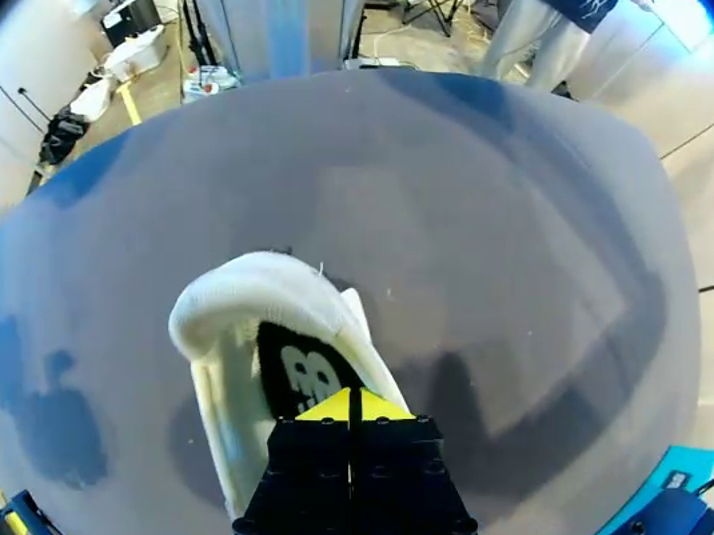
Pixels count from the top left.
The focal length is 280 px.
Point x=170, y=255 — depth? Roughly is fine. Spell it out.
Eighteen centimetres.

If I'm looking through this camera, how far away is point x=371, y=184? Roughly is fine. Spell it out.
Twenty-one centimetres.

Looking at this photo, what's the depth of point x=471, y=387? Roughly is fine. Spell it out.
Eighteen centimetres.

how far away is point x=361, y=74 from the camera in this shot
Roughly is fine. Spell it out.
Twenty-four centimetres.

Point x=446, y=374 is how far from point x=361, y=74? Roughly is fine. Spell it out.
Twenty-eight centimetres.

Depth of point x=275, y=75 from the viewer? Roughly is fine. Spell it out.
Forty-eight centimetres.

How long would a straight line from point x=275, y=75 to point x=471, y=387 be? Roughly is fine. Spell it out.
Sixty-four centimetres.

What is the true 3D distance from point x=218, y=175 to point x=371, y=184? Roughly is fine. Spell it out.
Twelve centimetres.

